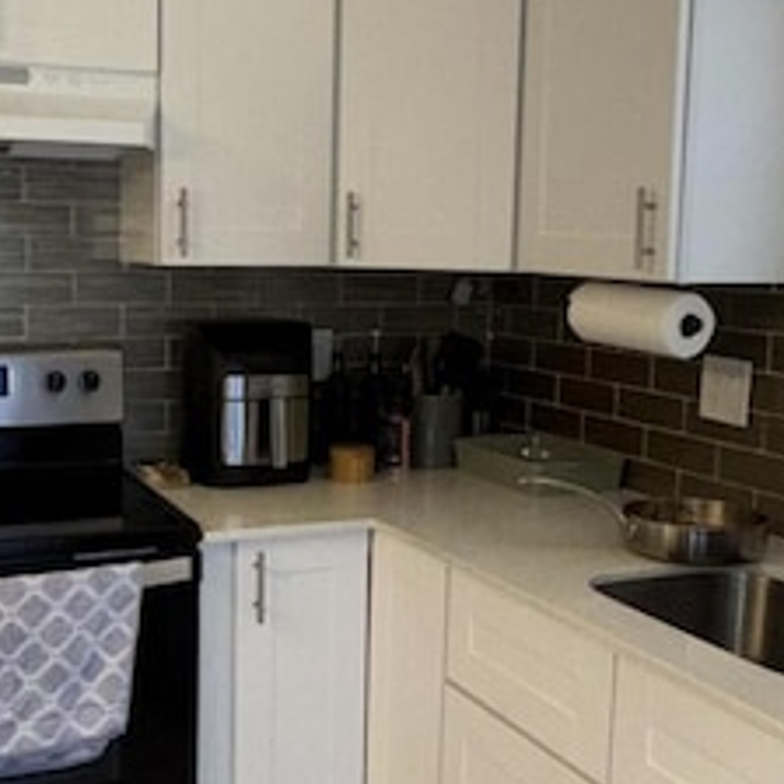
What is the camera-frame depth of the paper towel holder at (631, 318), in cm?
216.7
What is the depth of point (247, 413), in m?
2.582
